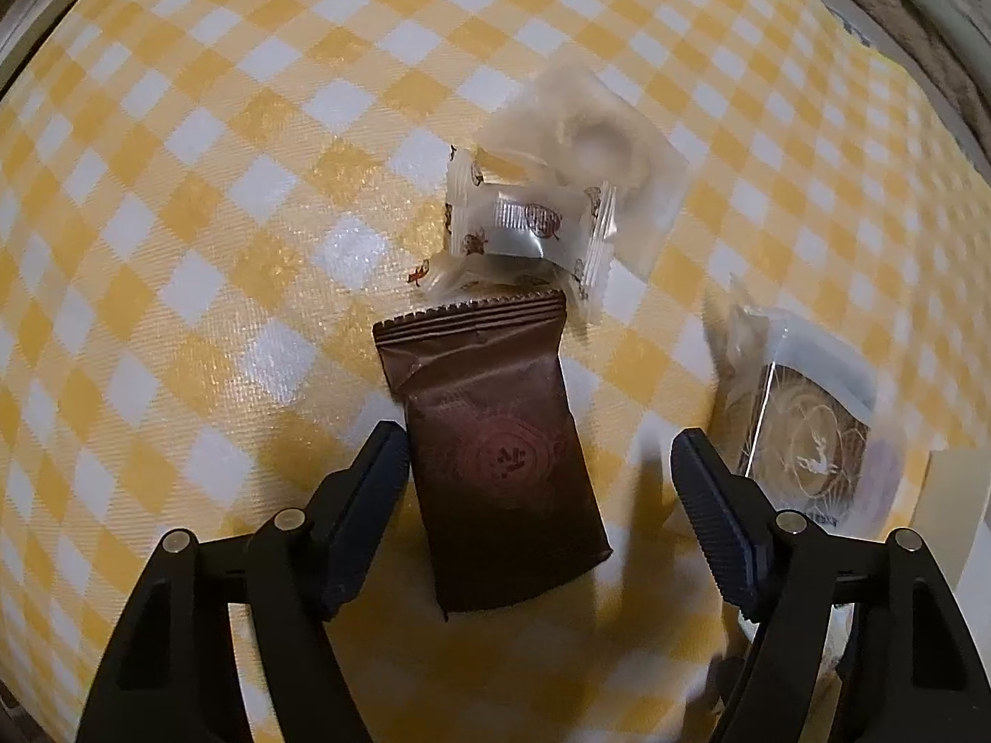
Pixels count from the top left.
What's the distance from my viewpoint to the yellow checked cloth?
Maybe 0.115 m.
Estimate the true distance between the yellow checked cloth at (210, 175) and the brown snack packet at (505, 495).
Somewhere around 0.138 m.
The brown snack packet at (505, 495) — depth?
About 0.109 m.
